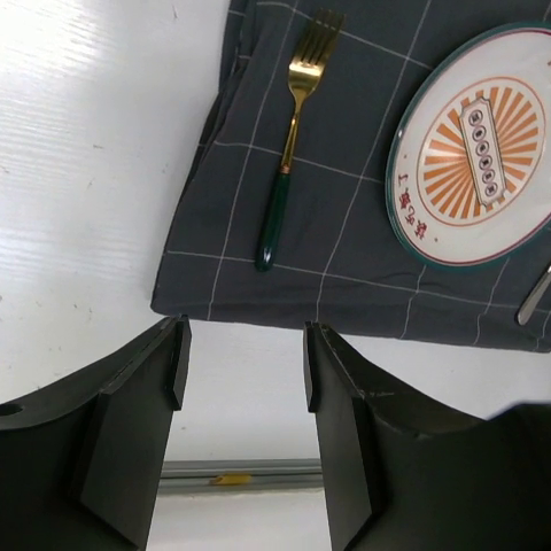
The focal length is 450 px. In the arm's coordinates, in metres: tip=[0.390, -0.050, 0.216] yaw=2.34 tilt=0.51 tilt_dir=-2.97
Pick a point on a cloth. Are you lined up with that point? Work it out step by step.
Cloth: pixel (344, 274)
Going straight down, the gripper lands at: (171, 180)
Gap right in the image ≈ 0.144 m
Gap up in the image ≈ -0.095 m
Image right, in the arm's axes = (cos(yaw), sin(yaw)) = (cos(2.34), sin(2.34)) = (-0.696, 0.718)
Image up, in the arm's axes = (-sin(yaw), cos(yaw)) = (-0.718, -0.696)
Move = gap right * image right + gap up * image up = 0.144 * (-0.696, 0.718) + (-0.095) * (-0.718, -0.696) = (-0.032, 0.170) m
New position = tip + move = (0.390, -0.050) + (-0.032, 0.170) = (0.358, 0.120) m
Length of the move = sqrt((-0.032)^2 + 0.170^2) = 0.173 m
Lined up (within 0.02 m)? 0.173 >= 0.02, so no
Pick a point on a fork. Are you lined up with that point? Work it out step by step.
Fork: pixel (316, 45)
Going straight down, the gripper lands at: (171, 180)
Gap right in the image ≈ 0.101 m
Gap up in the image ≈ 0.087 m
Image right, in the arm's axes = (cos(yaw), sin(yaw)) = (cos(2.34), sin(2.34)) = (-0.696, 0.718)
Image up, in the arm's axes = (-sin(yaw), cos(yaw)) = (-0.718, -0.696)
Move = gap right * image right + gap up * image up = 0.101 * (-0.696, 0.718) + 0.087 * (-0.718, -0.696) = (-0.133, 0.012) m
New position = tip + move = (0.390, -0.050) + (-0.133, 0.012) = (0.257, -0.038) m
Length of the move = sqrt((-0.133)^2 + 0.012^2) = 0.134 m
Lined up (within 0.02 m)? 0.134 >= 0.02, so no
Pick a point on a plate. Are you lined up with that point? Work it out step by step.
Plate: pixel (497, 132)
Going straight down, the gripper lands at: (171, 180)
Gap right in the image ≈ 0.268 m
Gap up in the image ≈ 0.024 m
Image right, in the arm's axes = (cos(yaw), sin(yaw)) = (cos(2.34), sin(2.34)) = (-0.696, 0.718)
Image up, in the arm's axes = (-sin(yaw), cos(yaw)) = (-0.718, -0.696)
Move = gap right * image right + gap up * image up = 0.268 * (-0.696, 0.718) + 0.024 * (-0.718, -0.696) = (-0.204, 0.176) m
New position = tip + move = (0.390, -0.050) + (-0.204, 0.176) = (0.186, 0.126) m
Length of the move = sqrt((-0.204)^2 + 0.176^2) = 0.269 m
Lined up (within 0.02 m)? 0.269 >= 0.02, so no
